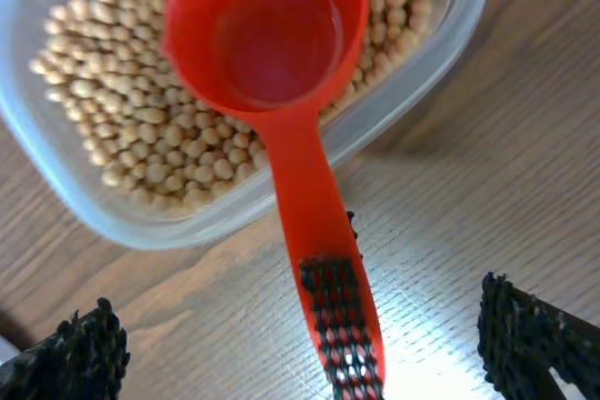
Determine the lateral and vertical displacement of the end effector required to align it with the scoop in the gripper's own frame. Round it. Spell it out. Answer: Left by one centimetre, up by six centimetres.
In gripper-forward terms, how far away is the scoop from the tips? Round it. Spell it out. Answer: Seven centimetres.
